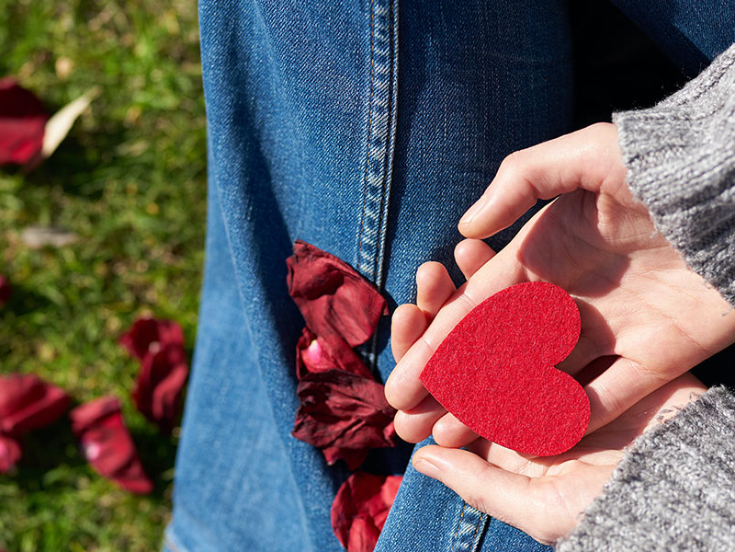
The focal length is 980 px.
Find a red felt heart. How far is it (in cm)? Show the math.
Pixel: (514, 369)
Opposite edges: (503, 291), (527, 452)
Span in pixels = √((527 - 503)² + (452 - 291)²) = 163 px
Real span ≈ 6.4 cm
Distance = focal length · real span / span in pixels = 980 · 6.4 / 163 = 38.5 cm
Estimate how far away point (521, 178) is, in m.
0.354
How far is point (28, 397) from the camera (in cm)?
59.2
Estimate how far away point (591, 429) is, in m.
0.387
